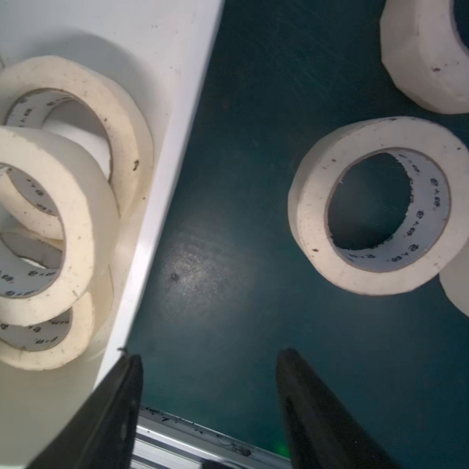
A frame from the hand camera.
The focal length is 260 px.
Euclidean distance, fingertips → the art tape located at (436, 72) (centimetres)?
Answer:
Something like 20.7 cm.
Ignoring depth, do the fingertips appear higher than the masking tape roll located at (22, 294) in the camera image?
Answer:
No.
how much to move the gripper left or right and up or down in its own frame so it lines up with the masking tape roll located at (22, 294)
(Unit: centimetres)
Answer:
It's 11.9 cm to the left and 2.5 cm down in the gripper's frame.
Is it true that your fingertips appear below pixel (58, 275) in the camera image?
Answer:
Yes.
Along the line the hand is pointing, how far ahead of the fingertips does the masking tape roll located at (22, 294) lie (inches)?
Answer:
I'd say 2.9 in.
